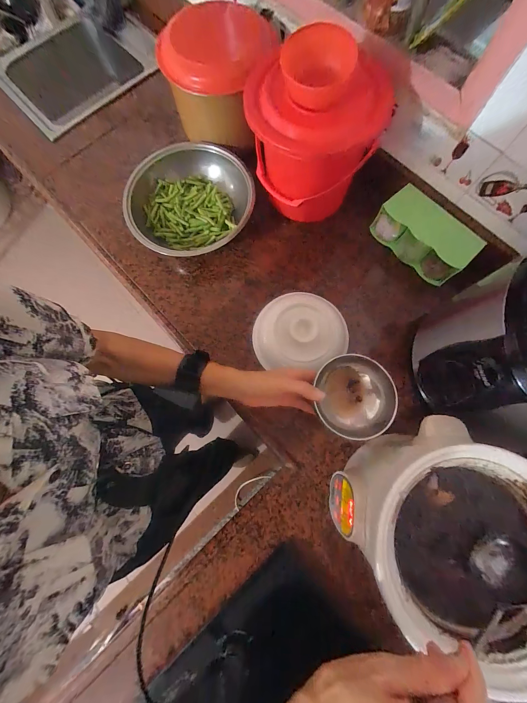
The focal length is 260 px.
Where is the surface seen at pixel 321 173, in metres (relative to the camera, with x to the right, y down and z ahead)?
(0.099, -0.302, 0.446)

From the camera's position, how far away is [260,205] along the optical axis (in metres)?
0.675

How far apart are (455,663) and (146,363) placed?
0.420 metres

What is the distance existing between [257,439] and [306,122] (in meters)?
1.126

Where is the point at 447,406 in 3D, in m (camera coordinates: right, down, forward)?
(0.279, 0.084, 0.399)

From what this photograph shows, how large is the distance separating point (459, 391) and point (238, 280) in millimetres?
459

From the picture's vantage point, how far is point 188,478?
3.149ft

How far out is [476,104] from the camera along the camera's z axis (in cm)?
42.9

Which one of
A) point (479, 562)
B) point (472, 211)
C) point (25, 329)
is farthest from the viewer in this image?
point (472, 211)

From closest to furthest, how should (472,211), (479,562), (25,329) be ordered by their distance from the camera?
(25,329)
(479,562)
(472,211)

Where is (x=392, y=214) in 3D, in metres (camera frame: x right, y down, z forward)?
(0.269, -0.284, 0.548)

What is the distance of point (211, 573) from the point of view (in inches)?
18.47

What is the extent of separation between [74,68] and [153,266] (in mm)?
952

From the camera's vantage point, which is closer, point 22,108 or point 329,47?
point 329,47

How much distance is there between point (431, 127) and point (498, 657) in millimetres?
751

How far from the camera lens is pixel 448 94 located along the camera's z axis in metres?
0.460

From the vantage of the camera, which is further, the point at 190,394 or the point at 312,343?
the point at 312,343

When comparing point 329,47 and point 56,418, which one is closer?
point 56,418

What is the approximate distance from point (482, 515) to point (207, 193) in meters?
0.752

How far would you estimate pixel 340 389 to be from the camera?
16.72 inches

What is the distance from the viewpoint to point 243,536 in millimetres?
482

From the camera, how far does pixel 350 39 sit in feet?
1.280

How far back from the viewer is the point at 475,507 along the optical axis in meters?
0.334
